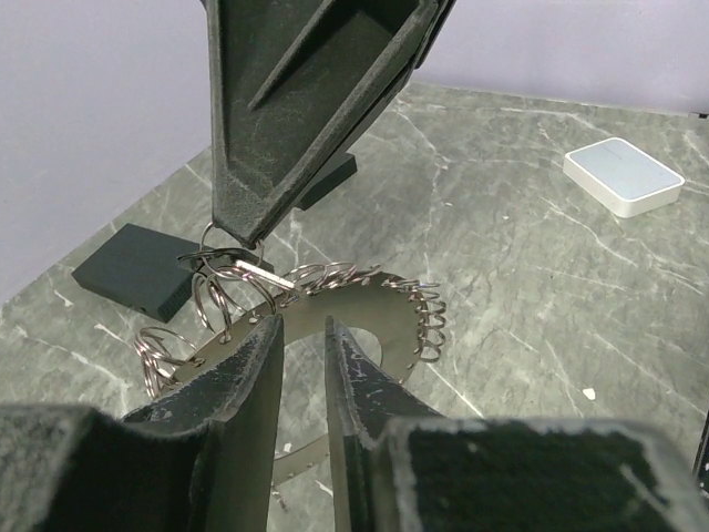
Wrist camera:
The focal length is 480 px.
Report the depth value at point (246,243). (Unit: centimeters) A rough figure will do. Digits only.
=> 13
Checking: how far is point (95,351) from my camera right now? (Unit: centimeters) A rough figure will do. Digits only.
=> 50
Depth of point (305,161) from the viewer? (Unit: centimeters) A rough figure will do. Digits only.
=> 13
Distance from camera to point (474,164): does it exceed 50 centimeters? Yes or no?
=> Yes
